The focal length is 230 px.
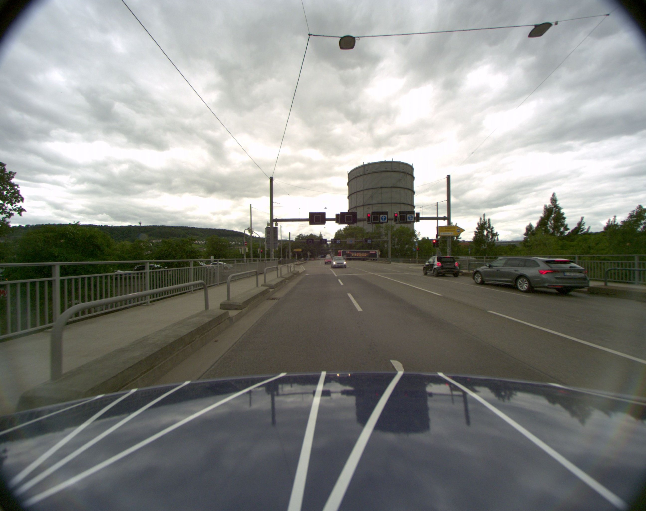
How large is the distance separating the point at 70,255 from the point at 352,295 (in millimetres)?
29682

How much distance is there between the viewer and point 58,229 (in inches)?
956

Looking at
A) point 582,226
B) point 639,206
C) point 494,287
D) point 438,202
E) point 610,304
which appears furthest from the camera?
point 438,202

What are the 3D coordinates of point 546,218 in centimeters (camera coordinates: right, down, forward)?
(2435, -426, 2487)

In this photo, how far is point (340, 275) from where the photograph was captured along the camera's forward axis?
20.5 meters

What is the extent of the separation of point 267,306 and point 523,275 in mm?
10223

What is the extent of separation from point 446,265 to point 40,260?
1431 inches

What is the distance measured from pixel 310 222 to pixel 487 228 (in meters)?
24.5

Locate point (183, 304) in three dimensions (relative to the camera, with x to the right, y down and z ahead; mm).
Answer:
(-4629, 1538, 7477)

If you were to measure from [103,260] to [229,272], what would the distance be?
23532 mm

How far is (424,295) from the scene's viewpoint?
9081mm

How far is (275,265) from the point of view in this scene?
23960mm

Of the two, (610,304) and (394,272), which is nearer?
(610,304)

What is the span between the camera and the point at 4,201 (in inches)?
1107

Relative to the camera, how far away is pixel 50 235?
73.9 feet

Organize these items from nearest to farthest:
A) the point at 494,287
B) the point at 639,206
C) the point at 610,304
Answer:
the point at 610,304 → the point at 494,287 → the point at 639,206

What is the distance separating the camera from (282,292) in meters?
11.0

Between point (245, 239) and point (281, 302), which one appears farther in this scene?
point (245, 239)

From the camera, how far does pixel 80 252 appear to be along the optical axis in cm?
2419

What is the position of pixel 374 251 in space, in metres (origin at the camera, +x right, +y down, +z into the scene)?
(17.58, -2.24, 79.25)

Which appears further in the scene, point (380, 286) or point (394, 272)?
point (394, 272)

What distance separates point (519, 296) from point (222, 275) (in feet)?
43.9

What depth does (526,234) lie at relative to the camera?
31.1 metres
